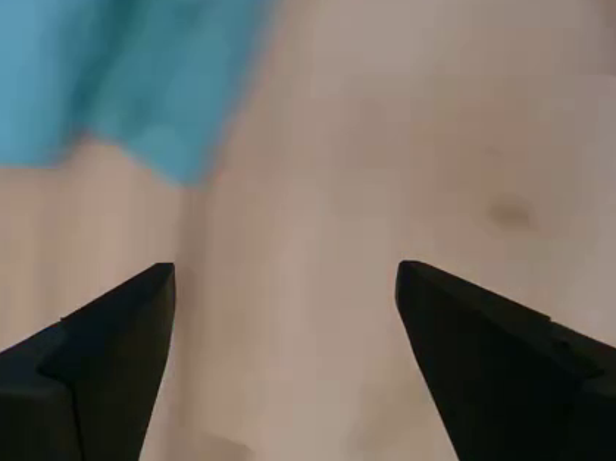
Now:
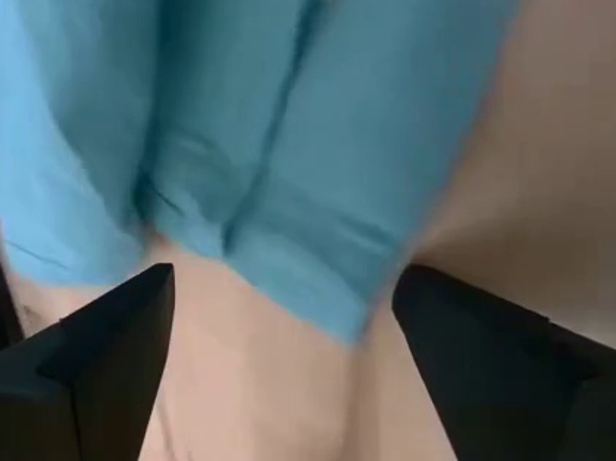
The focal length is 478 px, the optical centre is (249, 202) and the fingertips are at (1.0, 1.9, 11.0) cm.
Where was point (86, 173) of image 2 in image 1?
[59, 87]
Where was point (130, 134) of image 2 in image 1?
[88, 65]
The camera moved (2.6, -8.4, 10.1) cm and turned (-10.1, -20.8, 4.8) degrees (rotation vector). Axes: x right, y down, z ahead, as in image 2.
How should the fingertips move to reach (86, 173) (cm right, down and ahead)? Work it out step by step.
In image 1: (59, 87)
Lens distortion: small
Without the rotation = (59, 87) rotated by (10.1, 20.8, -4.8) degrees = (225, 14)
Disparity in y = 14 − 173 = -159 px
Pixels from centre = 14 − 202 = -188 px
Depth = (focal length × move down − pixels from centre × move ahead) ÷ disparity = (478 × (-8.4) − (-188) × 10.1) ÷ (-159) = (-4015.2 − (-1898.8)) ÷ (-159) = -2116.4 ÷ (-159) = 13.3 cm
Right of the camera = (x − centre x) × depth ÷ focal length = (86 − 249) × 13.3 ÷ 478 = -4.5 cm
Down from the camera = (y − centre y) × depth ÷ focal length = (173 − 202) × 13.3 ÷ 478 = -0.8 cm
From the fingertips = (right, down, depth) − fingertips = (-4.5, -0.8, 13.3) − (1.0, 1.9, 11.0) = (-5.5, -2.7, 2.3) cm
Between the fingers? no
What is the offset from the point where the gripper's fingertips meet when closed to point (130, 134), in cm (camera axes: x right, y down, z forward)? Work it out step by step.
In image 1: (88, 65)
Lens distortion: small
Without the rotation = (88, 65) rotated by (10.1, 20.8, -4.8) degrees = (249, -14)
Disparity in y = -14 − 134 = -148 px
Pixels from centre = -14 − 202 = -216 px
Depth = (focal length × move down − pixels from centre × move ahead) ÷ disparity = (478 × (-8.4) − (-216) × 10.1) ÷ (-148) = (-4015.2 − (-2181.6)) ÷ (-148) = -1833.6 ÷ (-148) = 12.4 cm
Right of the camera = (x − centre x) × depth ÷ focal length = (130 − 249) × 12.4 ÷ 478 = -3.1 cm
Down from the camera = (y − centre y) × depth ÷ focal length = (134 − 202) × 12.4 ÷ 478 = -1.8 cm
From the fingertips = (right, down, depth) − fingertips = (-3.1, -1.8, 12.4) − (1.0, 1.9, 11.0) = (-4.1, -3.7, 1.4) cm
Between the fingers? no
